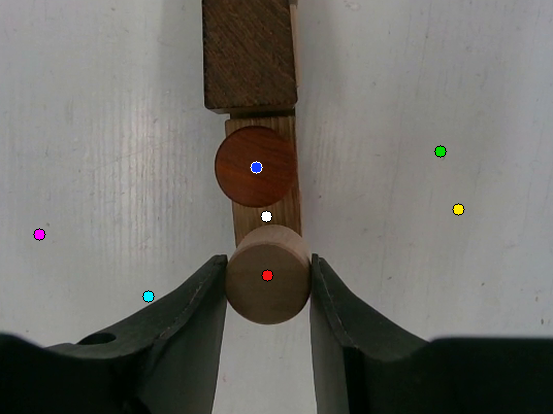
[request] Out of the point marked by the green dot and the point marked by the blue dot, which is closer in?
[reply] the point marked by the blue dot
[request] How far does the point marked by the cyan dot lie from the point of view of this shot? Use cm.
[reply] 22.9 cm
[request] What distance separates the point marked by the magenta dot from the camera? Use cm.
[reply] 22.3 cm
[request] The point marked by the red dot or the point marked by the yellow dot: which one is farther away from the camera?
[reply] the point marked by the yellow dot
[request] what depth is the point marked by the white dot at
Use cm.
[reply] 17.6 cm
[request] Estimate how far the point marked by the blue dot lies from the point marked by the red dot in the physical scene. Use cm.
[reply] 3.8 cm
